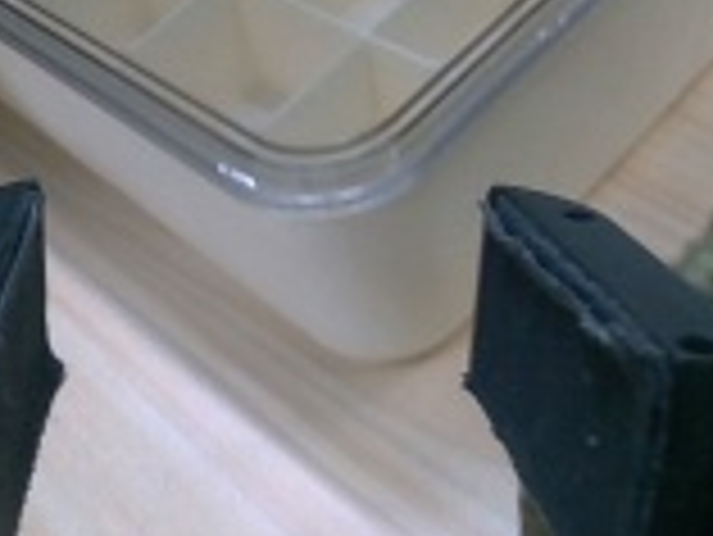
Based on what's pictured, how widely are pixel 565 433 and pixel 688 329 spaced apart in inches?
0.60

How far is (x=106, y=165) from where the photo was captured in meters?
0.290

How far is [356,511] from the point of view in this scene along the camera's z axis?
23.9 centimetres

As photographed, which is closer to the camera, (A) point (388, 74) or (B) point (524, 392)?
(B) point (524, 392)

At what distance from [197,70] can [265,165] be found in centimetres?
11.0

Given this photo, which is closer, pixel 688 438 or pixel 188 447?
pixel 688 438

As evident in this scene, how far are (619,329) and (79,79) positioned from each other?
173mm

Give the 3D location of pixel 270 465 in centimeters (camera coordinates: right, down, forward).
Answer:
(-2.2, 4.9, 24.8)

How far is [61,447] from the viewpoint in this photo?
26.0 cm

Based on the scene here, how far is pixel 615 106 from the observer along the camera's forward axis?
0.847ft

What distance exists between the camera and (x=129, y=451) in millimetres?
256

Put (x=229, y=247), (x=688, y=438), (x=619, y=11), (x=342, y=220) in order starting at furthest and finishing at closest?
(x=229, y=247) > (x=619, y=11) > (x=342, y=220) > (x=688, y=438)

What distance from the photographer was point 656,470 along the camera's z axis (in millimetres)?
79

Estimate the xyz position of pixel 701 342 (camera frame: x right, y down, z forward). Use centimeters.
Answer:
(2.5, 0.5, 7.9)

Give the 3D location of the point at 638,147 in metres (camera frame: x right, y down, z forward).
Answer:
(0.075, -0.034, 0.286)

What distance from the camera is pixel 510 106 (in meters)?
0.213

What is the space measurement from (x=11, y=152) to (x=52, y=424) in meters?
0.112

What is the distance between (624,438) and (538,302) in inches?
0.62

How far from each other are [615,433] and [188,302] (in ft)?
0.688

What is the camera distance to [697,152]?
282mm

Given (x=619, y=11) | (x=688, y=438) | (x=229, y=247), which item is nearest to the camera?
(x=688, y=438)

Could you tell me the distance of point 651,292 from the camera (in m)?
0.086

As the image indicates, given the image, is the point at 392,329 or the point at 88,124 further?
the point at 88,124
